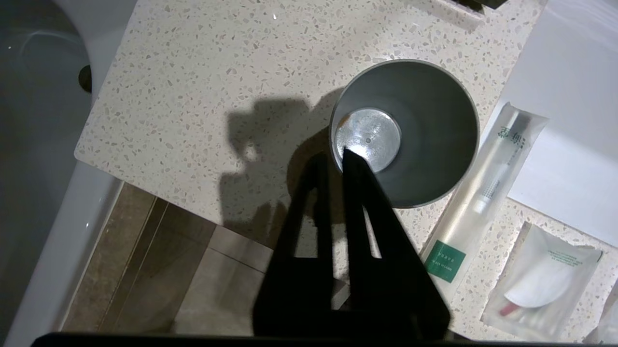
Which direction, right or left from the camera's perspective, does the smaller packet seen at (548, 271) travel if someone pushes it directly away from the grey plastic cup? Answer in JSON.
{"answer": "right"}

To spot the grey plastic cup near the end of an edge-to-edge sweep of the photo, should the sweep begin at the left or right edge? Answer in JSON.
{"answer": "left"}

